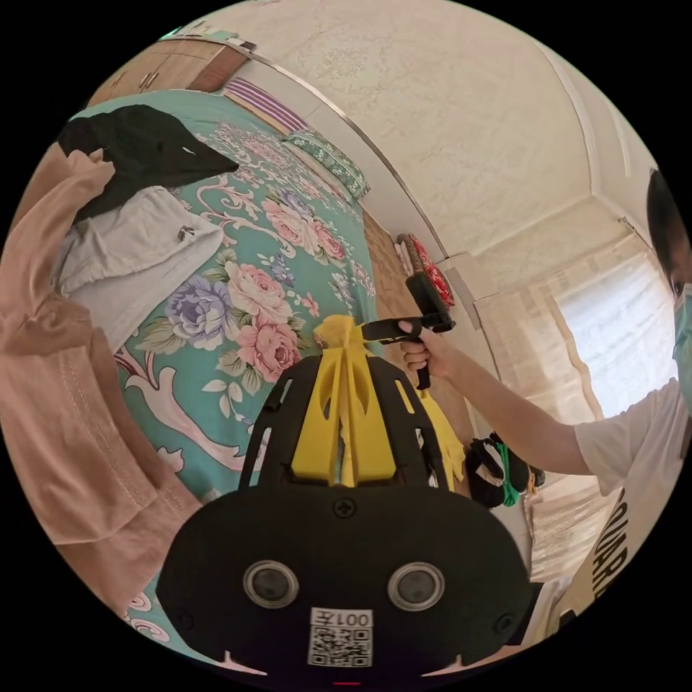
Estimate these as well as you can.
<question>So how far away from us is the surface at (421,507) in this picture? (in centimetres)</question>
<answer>Around 4.6 centimetres</answer>
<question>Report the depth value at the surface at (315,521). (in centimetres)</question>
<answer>Around 4.3 centimetres</answer>
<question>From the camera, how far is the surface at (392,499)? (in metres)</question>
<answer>Around 0.049 metres</answer>
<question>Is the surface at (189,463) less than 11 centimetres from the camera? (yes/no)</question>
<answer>No</answer>
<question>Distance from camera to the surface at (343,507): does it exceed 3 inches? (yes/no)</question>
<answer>No</answer>
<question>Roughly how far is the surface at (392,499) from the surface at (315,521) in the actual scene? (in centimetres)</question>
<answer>Around 2.3 centimetres</answer>
